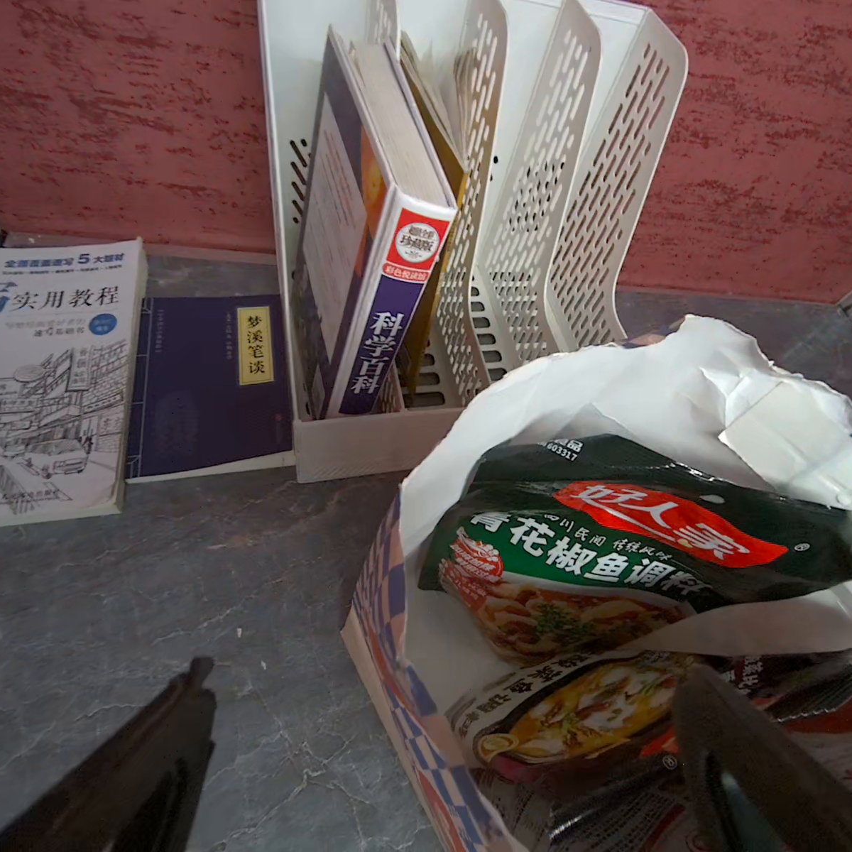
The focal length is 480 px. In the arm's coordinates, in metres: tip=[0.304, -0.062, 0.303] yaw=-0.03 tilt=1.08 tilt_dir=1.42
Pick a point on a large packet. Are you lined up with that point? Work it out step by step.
Large packet: at (589, 542)
Going straight down, the gripper lands at: (350, 750)
Offset right in the picture ≈ 0.112 m
Offset up in the picture ≈ 0.087 m
Picture right, in the arm's axes = (cos(yaw), sin(yaw)) = (cos(-0.03), sin(-0.03)) = (1.000, -0.030)
Picture up, in the arm's axes = (-sin(yaw), cos(yaw)) = (0.030, 1.000)
Move = offset right × picture right + offset up × picture up = 0.112 × (1.000, -0.030) + 0.087 × (0.030, 1.000) = (0.115, 0.084) m
Goal = tip + move = (0.304, -0.062) + (0.115, 0.084) = (0.419, 0.022) m
Length of the move = √(0.115² + 0.084²) = 0.142 m
Lined up (within 0.02 m)? 0.142 ≥ 0.02, so no
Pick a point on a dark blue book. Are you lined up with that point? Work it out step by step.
Dark blue book: at (211, 380)
Going straight down, the gripper lands at: (350, 750)
Offset right in the picture ≈ -0.156 m
Offset up in the picture ≈ 0.264 m
Picture right, in the arm's axes = (cos(yaw), sin(yaw)) = (cos(-0.03), sin(-0.03)) = (1.000, -0.030)
Picture up, in the arm's axes = (-sin(yaw), cos(yaw)) = (0.030, 1.000)
Move = offset right × picture right + offset up × picture up = -0.156 × (1.000, -0.030) + 0.264 × (0.030, 1.000) = (-0.148, 0.269) m
Goal = tip + move = (0.304, -0.062) + (-0.148, 0.269) = (0.156, 0.207) m
Length of the move = √((-0.148)² + 0.269²) = 0.307 m
Lined up (within 0.02 m)? 0.307 ≥ 0.02, so no
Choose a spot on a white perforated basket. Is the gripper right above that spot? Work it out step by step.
White perforated basket: at (575, 75)
Going straight down, the gripper lands at: (350, 750)
Offset right in the picture ≈ 0.118 m
Offset up in the picture ≈ 0.427 m
Picture right, in the arm's axes = (cos(yaw), sin(yaw)) = (cos(-0.03), sin(-0.03)) = (1.000, -0.030)
Picture up, in the arm's axes = (-sin(yaw), cos(yaw)) = (0.030, 1.000)
Move = offset right × picture right + offset up × picture up = 0.118 × (1.000, -0.030) + 0.427 × (0.030, 1.000) = (0.131, 0.423) m
Goal = tip + move = (0.304, -0.062) + (0.131, 0.423) = (0.435, 0.361) m
Length of the move = √(0.131² + 0.423²) = 0.443 m
Lined up (within 0.02 m)? 0.443 ≥ 0.02, so no
